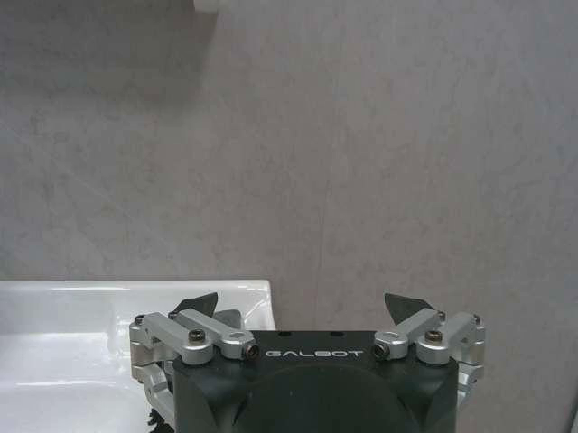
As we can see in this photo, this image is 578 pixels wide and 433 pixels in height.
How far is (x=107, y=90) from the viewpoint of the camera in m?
0.437

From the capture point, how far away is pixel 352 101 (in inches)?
19.51

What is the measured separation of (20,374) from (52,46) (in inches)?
15.48

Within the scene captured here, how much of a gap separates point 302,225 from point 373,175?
0.130 metres

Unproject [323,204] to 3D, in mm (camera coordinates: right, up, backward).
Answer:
(59, 22, -530)

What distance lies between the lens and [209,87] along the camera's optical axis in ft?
1.500

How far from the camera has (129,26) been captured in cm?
42.2

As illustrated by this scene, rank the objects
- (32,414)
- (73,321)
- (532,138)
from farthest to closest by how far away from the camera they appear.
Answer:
(532,138), (73,321), (32,414)

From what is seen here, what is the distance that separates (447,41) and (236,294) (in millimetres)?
473

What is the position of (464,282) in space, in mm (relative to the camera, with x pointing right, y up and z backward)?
(316, -113, -614)

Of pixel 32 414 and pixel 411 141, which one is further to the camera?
pixel 411 141

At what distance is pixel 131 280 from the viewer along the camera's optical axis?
1.663 ft

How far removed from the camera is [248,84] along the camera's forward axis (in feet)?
1.526

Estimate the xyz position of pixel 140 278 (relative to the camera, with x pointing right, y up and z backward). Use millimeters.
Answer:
(-210, -87, -509)

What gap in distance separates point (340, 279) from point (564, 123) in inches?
17.40

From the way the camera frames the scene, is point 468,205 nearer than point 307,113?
No

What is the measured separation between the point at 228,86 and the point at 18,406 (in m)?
0.452

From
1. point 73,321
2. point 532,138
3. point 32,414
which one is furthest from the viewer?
point 532,138

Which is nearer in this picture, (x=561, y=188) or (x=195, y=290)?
(x=195, y=290)

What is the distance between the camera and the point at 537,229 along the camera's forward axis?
1.997 feet

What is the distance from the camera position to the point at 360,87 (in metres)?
0.492

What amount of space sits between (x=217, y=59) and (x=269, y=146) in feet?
0.429

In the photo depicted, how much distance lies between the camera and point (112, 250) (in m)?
0.491
